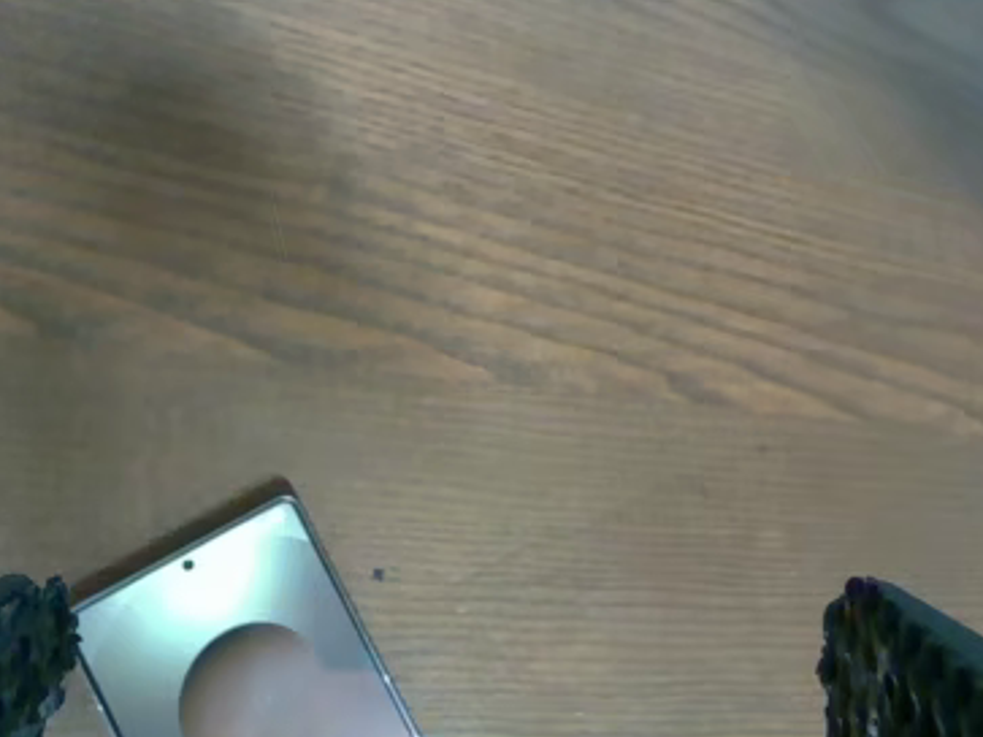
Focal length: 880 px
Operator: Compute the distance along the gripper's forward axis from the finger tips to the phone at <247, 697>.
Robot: 117 mm
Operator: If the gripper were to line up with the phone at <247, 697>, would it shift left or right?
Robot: left
